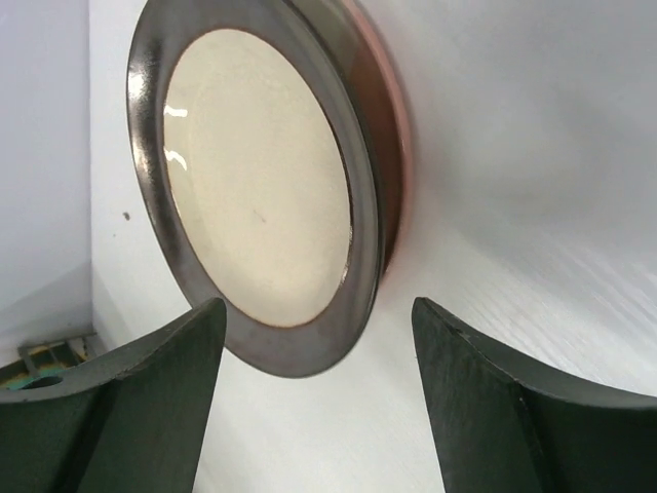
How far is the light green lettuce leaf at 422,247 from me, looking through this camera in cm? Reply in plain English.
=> The camera can't see the light green lettuce leaf from here.
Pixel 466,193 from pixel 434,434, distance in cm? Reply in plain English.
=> Around 9.7 centimetres.
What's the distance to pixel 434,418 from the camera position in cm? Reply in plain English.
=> About 11.9 centimetres from the camera.
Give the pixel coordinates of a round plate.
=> 258,175
